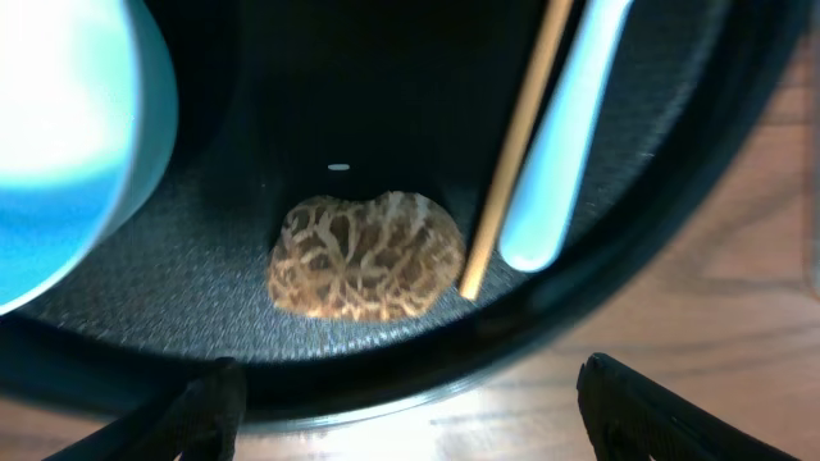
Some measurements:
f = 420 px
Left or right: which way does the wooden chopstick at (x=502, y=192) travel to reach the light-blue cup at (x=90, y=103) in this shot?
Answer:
left
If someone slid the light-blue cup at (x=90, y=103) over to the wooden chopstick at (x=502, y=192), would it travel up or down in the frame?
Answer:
down
